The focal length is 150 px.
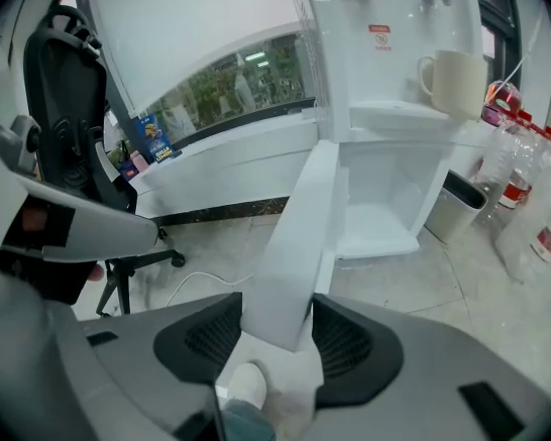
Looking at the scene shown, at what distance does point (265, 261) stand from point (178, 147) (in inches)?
43.16

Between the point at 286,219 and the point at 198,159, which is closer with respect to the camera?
the point at 286,219

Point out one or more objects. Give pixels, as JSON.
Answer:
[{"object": "small bin", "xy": [455, 203]}, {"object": "cream cup", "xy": [453, 81]}, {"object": "water dispenser", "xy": [394, 58]}]

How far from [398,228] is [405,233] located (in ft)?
0.096

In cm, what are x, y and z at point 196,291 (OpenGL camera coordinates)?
(-33.2, -29.7, -56.5)

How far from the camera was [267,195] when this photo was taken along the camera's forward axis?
0.672 m

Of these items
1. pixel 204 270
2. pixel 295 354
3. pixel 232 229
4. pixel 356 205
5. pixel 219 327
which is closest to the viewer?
pixel 219 327

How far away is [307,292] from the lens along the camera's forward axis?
89 millimetres

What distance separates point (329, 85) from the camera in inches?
6.40

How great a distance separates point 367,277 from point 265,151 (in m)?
0.556

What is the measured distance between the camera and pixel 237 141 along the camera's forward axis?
20.19 inches

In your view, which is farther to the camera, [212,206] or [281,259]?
[212,206]

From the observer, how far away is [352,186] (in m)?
0.498

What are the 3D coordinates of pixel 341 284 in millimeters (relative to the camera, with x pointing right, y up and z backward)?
(210, -203, -443)

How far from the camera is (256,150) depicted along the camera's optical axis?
531 mm

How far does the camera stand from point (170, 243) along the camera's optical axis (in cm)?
83.6

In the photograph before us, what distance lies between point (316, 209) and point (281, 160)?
1.561 feet

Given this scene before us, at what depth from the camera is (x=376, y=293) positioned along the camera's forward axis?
38.9 cm
